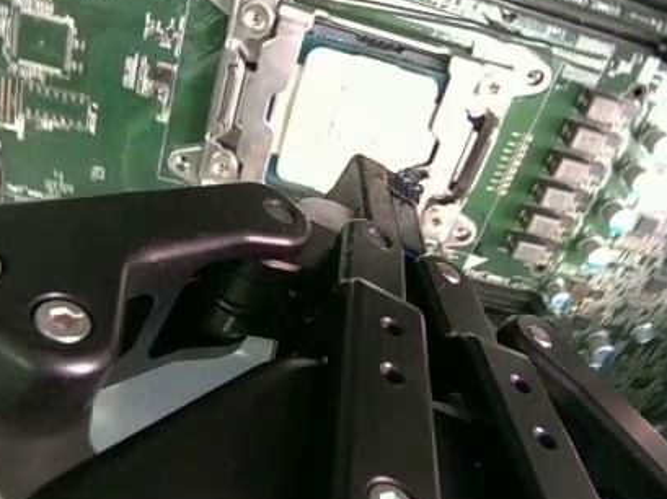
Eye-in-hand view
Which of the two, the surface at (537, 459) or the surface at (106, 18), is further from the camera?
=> the surface at (106, 18)
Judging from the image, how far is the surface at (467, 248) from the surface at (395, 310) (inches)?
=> 5.1 inches
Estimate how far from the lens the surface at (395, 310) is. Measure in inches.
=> 3.8 inches
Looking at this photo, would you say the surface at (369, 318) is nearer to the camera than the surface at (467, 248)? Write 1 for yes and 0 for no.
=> 1
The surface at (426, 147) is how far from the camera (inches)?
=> 7.6 inches
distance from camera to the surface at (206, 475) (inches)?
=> 2.6 inches
